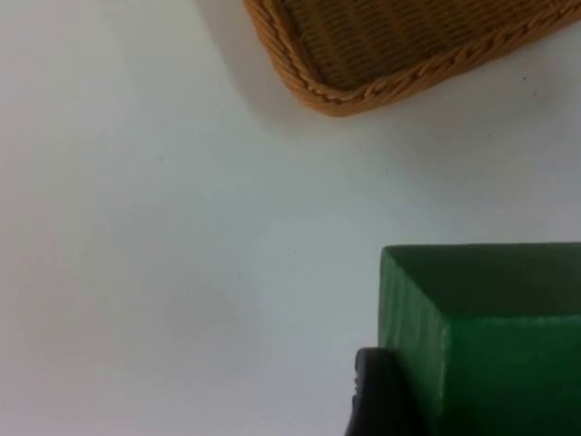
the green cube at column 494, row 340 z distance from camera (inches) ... 3.2
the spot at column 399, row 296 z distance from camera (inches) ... 4.3
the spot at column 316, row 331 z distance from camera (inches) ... 14.1
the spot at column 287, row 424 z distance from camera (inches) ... 13.5
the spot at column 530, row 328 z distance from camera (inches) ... 3.2
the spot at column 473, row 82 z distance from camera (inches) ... 16.0
